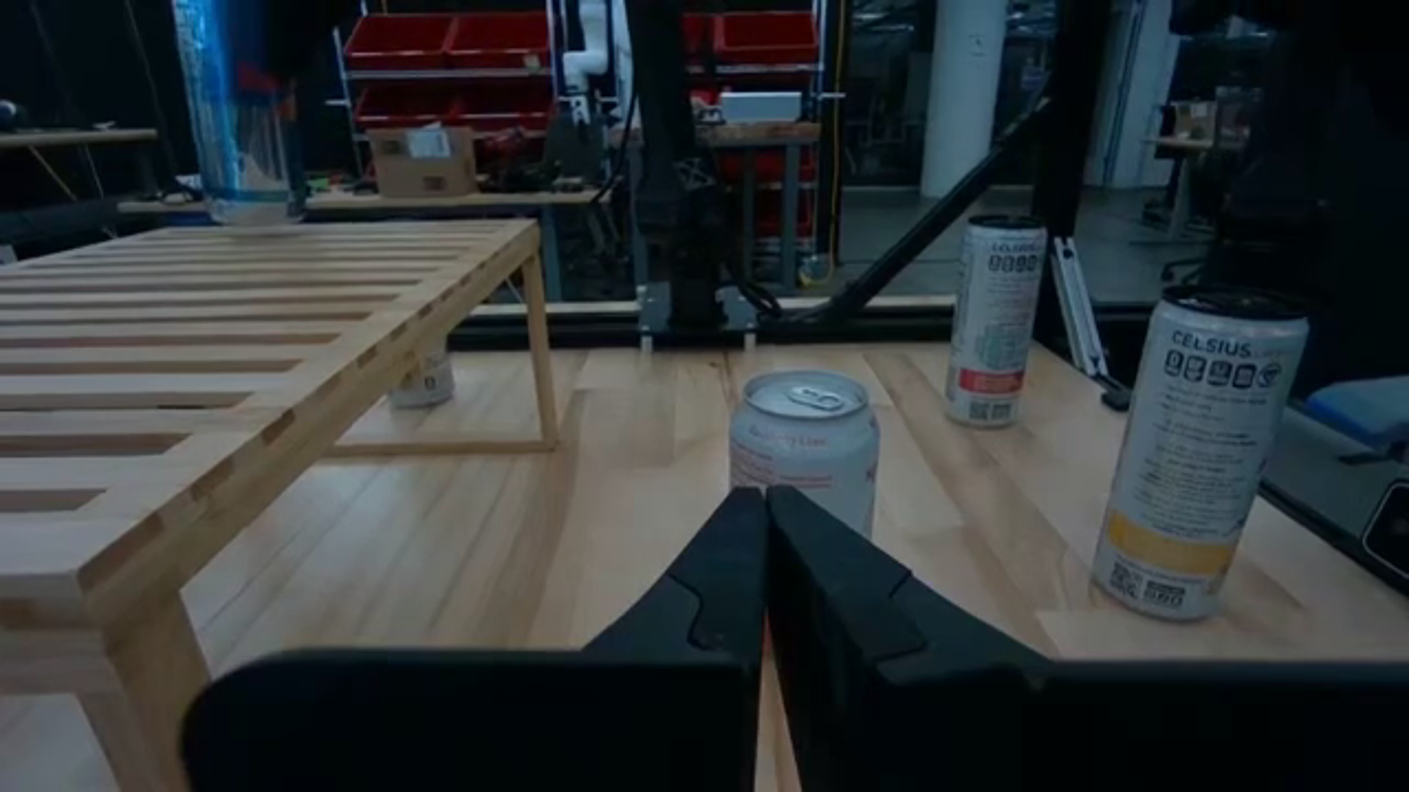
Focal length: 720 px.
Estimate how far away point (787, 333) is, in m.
0.77
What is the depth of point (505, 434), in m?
0.57
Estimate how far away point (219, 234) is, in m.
0.46
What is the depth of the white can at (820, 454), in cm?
29.8
